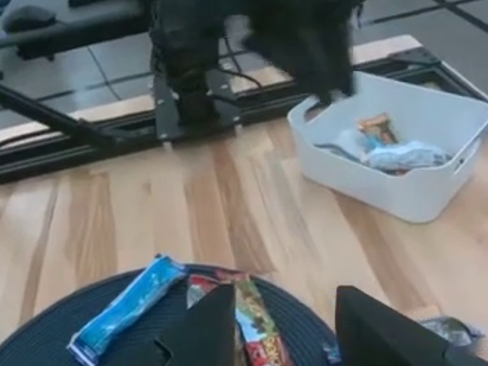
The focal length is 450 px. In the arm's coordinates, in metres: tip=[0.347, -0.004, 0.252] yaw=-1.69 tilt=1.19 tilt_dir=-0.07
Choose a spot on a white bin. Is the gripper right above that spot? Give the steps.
White bin: at (395, 180)
Spot straight below the gripper: below the image
Gap right in the image ≈ 0.117 m
Gap up in the image ≈ 0.301 m
Image right, in the arm's axes = (cos(yaw), sin(yaw)) = (cos(-1.69), sin(-1.69)) = (-0.119, -0.993)
Image up, in the arm's axes = (-sin(yaw), cos(yaw)) = (0.993, -0.119)
Move = gap right × image right + gap up × image up = 0.117 × (-0.119, -0.993) + 0.301 × (0.993, -0.119) = (0.285, -0.152) m
Target = tip + move = (0.347, -0.004) + (0.285, -0.152) = (0.632, -0.156) m
Length of the move = √(0.285² + (-0.152)²) = 0.323 m
Lined up (within 0.02 m)? 0.323 ≥ 0.02, so no
